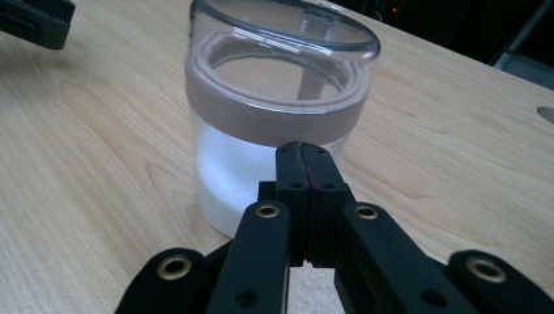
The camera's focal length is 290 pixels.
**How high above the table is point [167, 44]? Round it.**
about 0cm

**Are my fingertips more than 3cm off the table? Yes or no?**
yes

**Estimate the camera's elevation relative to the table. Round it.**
about 15cm

